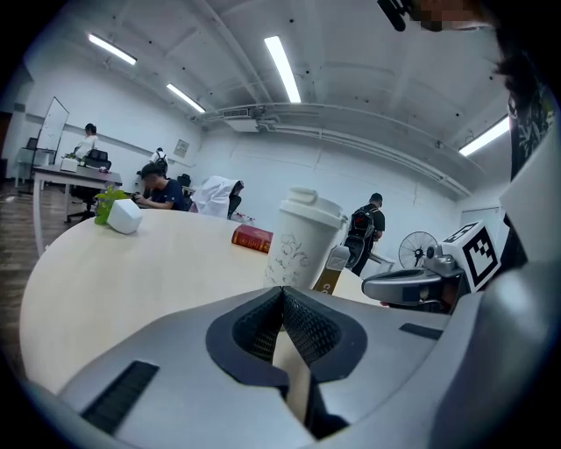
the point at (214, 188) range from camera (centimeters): 106
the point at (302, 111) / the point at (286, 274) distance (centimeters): 379
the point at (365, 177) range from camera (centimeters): 268
